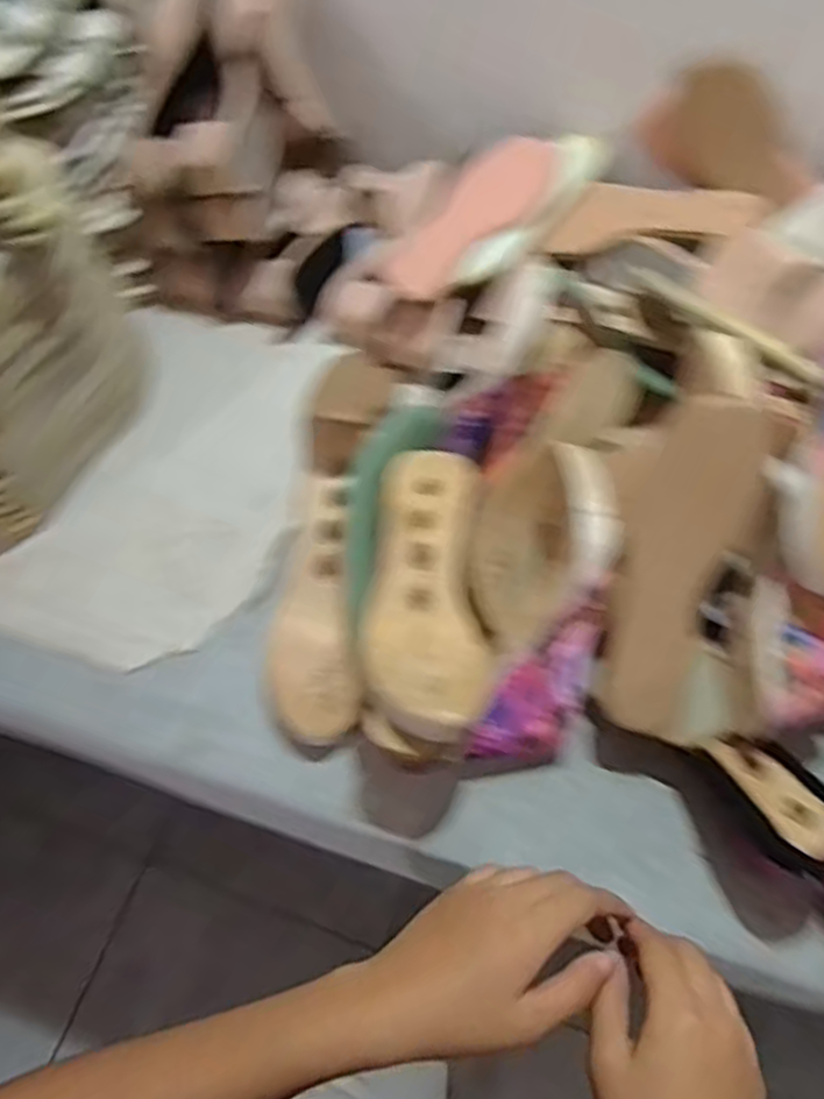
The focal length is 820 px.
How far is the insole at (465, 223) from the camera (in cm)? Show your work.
Endpoints: (389, 286), (554, 143)
Real size ≈ 21.4 cm
Apparent size = √((554 − 389)² + (286 − 143)²) = 218 px
Distance = focal length × real size ÷ apparent size = 820 × 21.4 ÷ 218 = 80.5 cm
